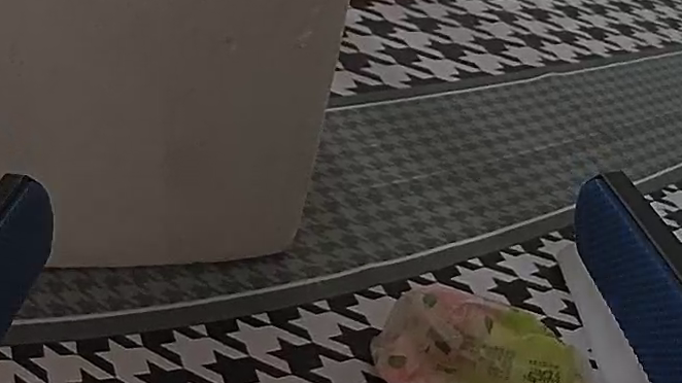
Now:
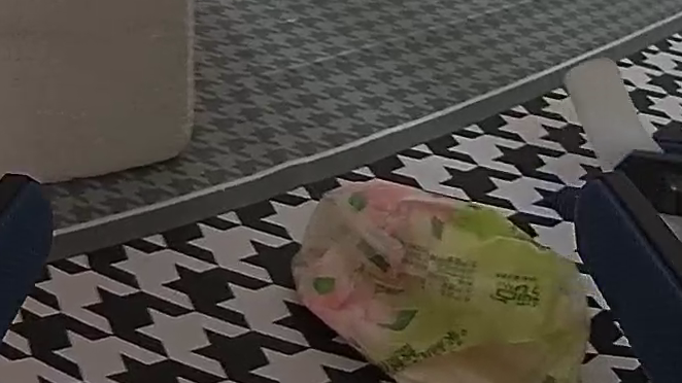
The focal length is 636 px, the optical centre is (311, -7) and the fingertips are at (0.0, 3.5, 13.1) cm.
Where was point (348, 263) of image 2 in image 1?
[416, 346]
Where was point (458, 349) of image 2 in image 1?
out of view
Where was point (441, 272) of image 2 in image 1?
[489, 357]
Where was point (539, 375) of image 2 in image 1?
out of view
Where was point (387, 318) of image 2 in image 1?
out of view
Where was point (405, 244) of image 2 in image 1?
[464, 334]
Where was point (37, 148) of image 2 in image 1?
[167, 237]
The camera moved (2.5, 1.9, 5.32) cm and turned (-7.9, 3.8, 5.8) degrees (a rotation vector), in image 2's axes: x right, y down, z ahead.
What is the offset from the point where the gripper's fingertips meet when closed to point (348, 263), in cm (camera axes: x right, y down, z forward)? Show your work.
Same point in image 1: (416, 346)
Lens distortion: too large to triangulate
Depth by eye ~ 16.0 cm
Right of the camera ~ 1.0 cm
Down from the camera ~ 7.3 cm
From the fingertips = (right, down, depth) - fingertips = (1.0, 7.3, 16.0) - (0.0, 3.5, 13.1) = (1.0, 3.8, 2.9) cm
Would closing now pinch that exact spot? no
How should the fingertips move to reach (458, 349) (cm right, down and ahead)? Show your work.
Same point in image 1: out of view, so can't triangulate
Depth by eye ~ 13.7 cm
Right of the camera ~ 3.7 cm
Down from the camera ~ 8.8 cm
From the fingertips = (right, down, depth) - fingertips = (3.7, 8.8, 13.7) - (0.0, 3.5, 13.1) = (3.7, 5.3, 0.6) cm
Would closing now pinch that exact spot? no
